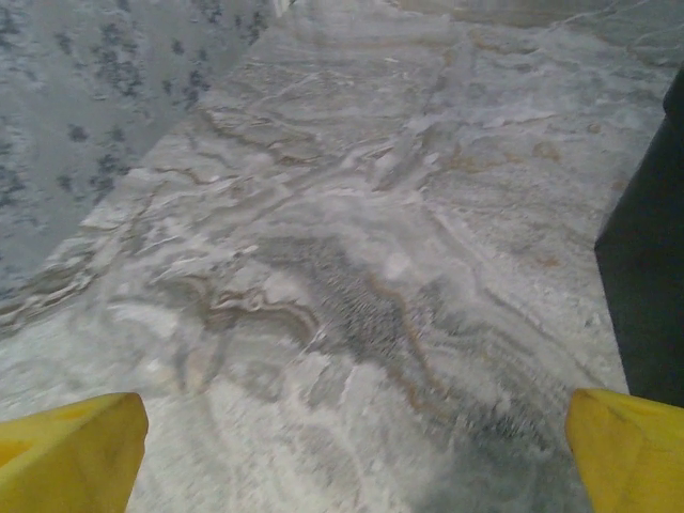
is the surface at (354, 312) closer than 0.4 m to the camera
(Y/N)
Y
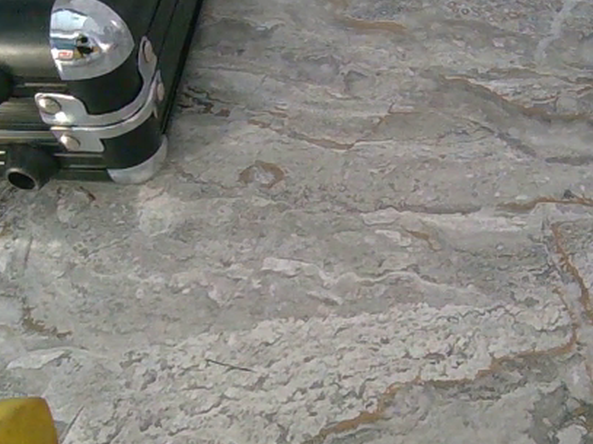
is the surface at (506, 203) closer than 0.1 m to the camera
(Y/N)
N
